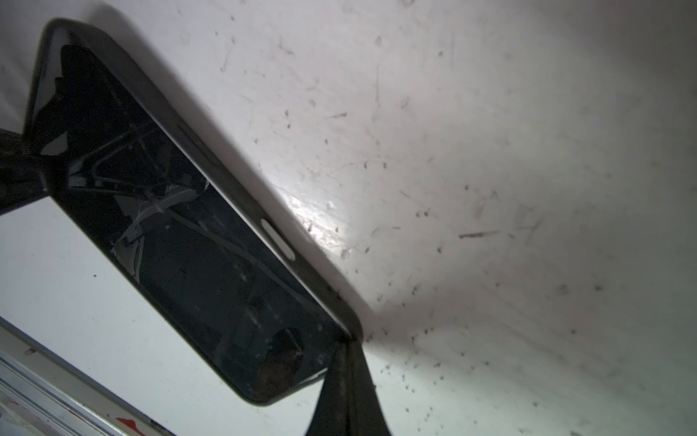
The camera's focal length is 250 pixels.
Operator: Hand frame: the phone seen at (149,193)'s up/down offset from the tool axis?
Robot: 54 millimeters up relative to the gripper axis.
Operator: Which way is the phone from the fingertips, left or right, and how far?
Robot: From here, 71 millimeters left.
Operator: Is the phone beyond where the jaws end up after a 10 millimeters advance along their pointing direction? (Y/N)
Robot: Y
